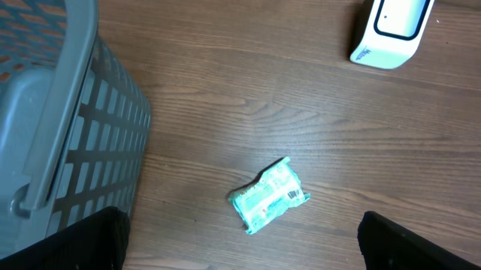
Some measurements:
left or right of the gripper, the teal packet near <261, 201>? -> Right
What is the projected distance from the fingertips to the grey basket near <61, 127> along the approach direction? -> 0.052 meters
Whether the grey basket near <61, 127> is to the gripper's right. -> No
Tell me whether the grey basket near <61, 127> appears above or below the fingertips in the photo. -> Above
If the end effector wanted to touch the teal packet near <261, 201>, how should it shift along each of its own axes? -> 0.030 meters right, 0.189 meters down, 0.228 meters forward
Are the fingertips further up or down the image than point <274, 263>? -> Up
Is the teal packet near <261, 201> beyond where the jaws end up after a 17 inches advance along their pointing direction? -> No
